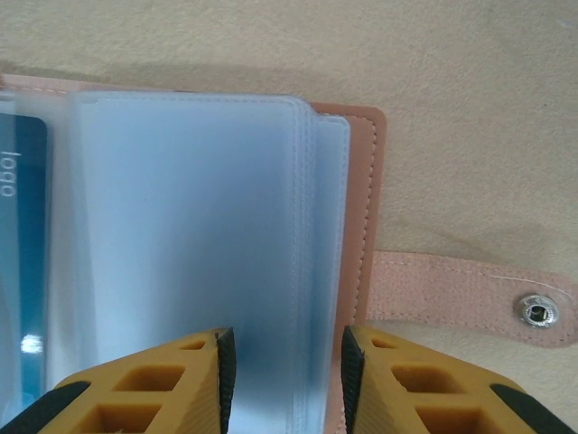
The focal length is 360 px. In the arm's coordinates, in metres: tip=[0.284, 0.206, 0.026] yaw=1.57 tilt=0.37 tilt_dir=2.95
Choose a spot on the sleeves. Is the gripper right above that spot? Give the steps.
Sleeves: at (199, 226)
Where the gripper would land: (288, 334)
Offset right in the picture: about -0.025 m
Offset up in the picture: about 0.030 m
Picture right, in the arm's axes = (cos(yaw), sin(yaw)) = (cos(1.57), sin(1.57)) = (0.001, 1.000)
Picture up, in the arm's axes = (-sin(yaw), cos(yaw)) = (-1.000, 0.001)
Move = offset right * picture right + offset up * picture up = -0.025 * (0.001, 1.000) + 0.030 * (-1.000, 0.001) = (-0.030, -0.025) m
New position = tip + move = (0.284, 0.206) + (-0.030, -0.025) = (0.254, 0.181) m
Distance to move = sqrt((-0.030)^2 + (-0.025)^2) = 0.039 m
Lined up (within 0.02 m)? 0.039 >= 0.02, so no
